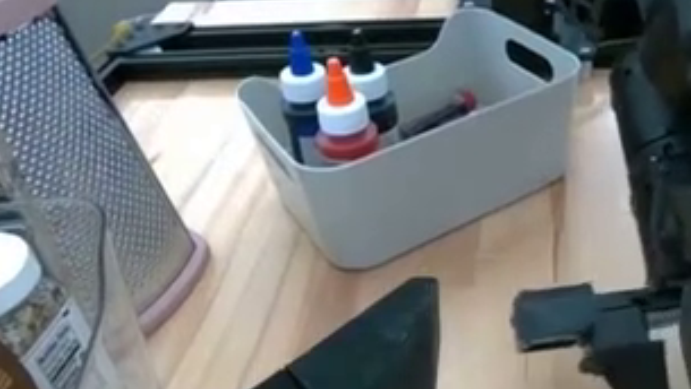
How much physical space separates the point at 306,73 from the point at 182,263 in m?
0.136

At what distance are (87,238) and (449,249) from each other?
19.8cm

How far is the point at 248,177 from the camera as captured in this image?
553 mm

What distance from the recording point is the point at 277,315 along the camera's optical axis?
43.2 cm

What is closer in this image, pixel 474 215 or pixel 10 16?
pixel 10 16

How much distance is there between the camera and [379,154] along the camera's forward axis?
397 millimetres

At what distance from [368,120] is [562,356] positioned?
0.540ft

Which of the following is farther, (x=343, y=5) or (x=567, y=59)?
(x=343, y=5)

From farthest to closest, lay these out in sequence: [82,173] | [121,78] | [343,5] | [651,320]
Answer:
[343,5], [121,78], [82,173], [651,320]

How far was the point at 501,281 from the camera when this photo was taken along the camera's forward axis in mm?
418

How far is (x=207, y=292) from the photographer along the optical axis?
0.459 meters

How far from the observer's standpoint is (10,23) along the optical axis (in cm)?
35.9

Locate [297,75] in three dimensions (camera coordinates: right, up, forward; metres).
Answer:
(-0.026, 0.070, 0.449)

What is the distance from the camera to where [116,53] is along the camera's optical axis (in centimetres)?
72.9

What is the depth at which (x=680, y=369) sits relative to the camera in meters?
0.336

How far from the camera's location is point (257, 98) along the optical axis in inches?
19.38

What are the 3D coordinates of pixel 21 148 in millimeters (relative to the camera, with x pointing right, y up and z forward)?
(-146, 22, 375)

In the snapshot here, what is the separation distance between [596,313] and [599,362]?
0.063 ft

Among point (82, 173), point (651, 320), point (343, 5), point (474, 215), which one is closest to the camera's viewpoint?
point (651, 320)

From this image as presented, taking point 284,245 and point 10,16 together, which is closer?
point 10,16

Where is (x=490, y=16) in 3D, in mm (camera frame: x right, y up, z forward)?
(104, 127, 515)

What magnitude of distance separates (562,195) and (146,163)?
254mm

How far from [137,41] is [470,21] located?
35.4 centimetres
